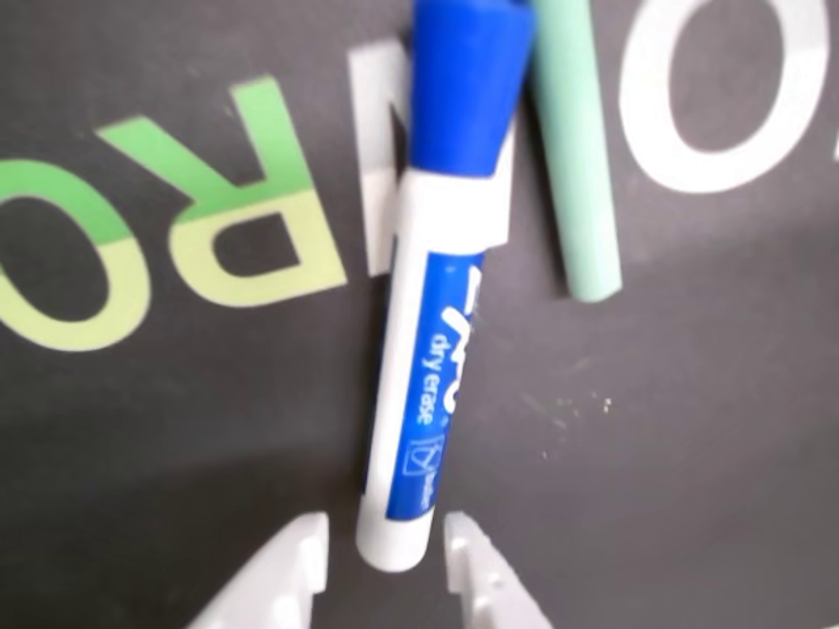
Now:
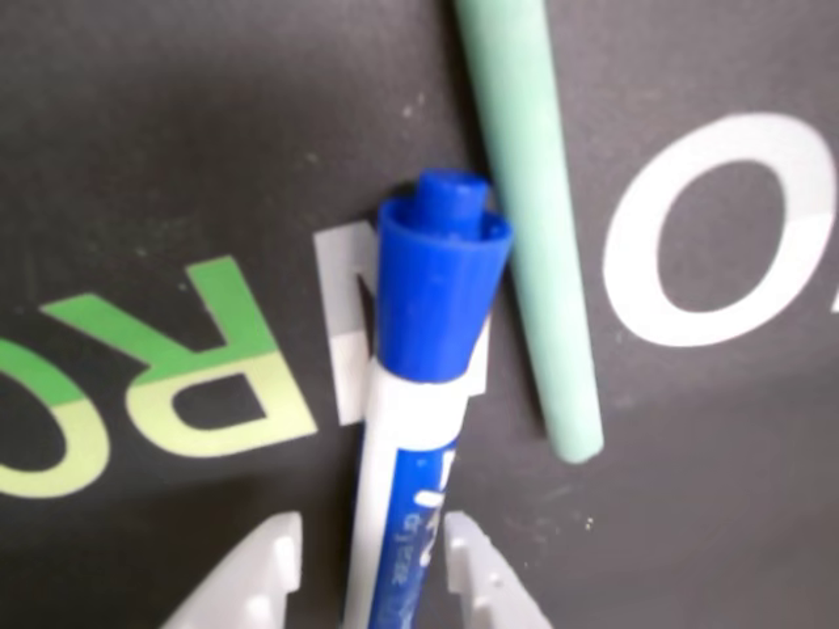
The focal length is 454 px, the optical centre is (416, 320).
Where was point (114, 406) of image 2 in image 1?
[158, 247]
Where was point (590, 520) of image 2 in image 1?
[608, 402]
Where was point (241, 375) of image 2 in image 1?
[278, 215]
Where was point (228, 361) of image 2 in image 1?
[266, 198]
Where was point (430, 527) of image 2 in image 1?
[454, 362]
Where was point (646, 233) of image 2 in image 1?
[659, 63]
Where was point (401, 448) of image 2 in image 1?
[432, 252]
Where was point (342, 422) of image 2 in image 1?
[371, 273]
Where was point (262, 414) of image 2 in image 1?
[296, 260]
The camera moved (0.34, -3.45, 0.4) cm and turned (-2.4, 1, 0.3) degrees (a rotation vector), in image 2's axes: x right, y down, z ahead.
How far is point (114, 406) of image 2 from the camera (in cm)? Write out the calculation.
Same point in image 1: (158, 247)
Lens distortion: small
With the camera's turn undone = (158, 247) rotated by (2.4, -1, -0.3) degrees = (145, 228)
Shift in y = 228 − 406 = -178 px
Pixels from centre = 228 − 320 = -92 px
Depth = (focal length × move down − pixels from centre × move ahead) ÷ shift = (454 × (-3.45) − (-92) × 0.4) ÷ (-178) = (-1566.3 − (-36.8)) ÷ (-178) = -1529.5 ÷ (-178) = 8.6 cm
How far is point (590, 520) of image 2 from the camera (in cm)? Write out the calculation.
Same point in image 1: (608, 402)
Lens distortion: small
With the camera's turn undone = (608, 402) rotated by (2.4, -1, -0.3) degrees = (598, 381)
Shift in y = 381 − 520 = -139 px
Pixels from centre = 381 − 320 = 61 px
Depth = (focal length × move down − pixels from centre × move ahead) ÷ shift = (454 × (-3.45) − 61 × 0.4) ÷ (-139) = (-1566.3 − 24.4) ÷ (-139) = -1590.7 ÷ (-139) = 11.4 cm
